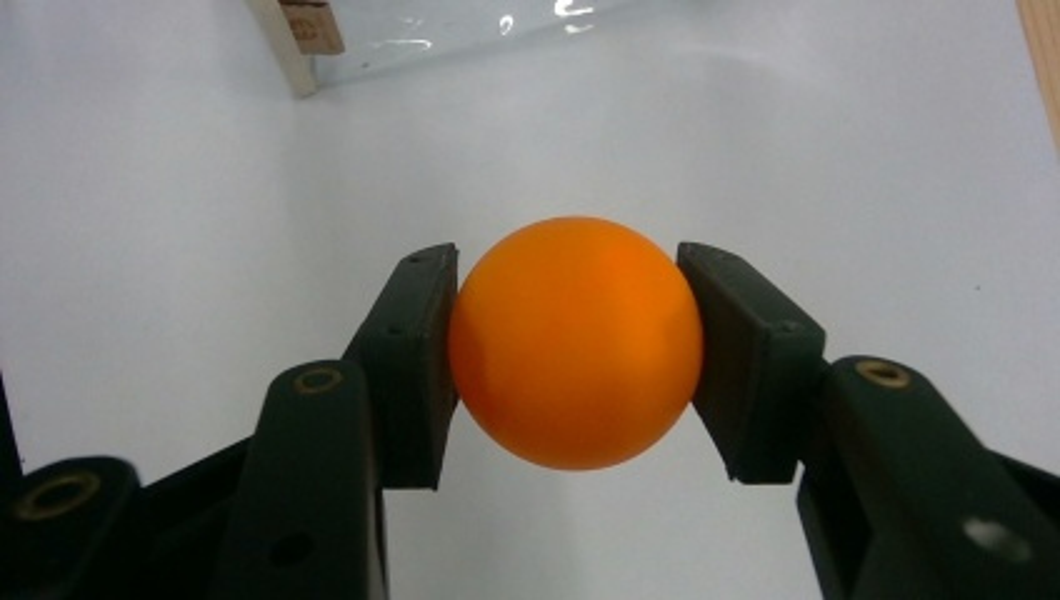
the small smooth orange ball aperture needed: 4 centimeters
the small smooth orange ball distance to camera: 8 centimeters
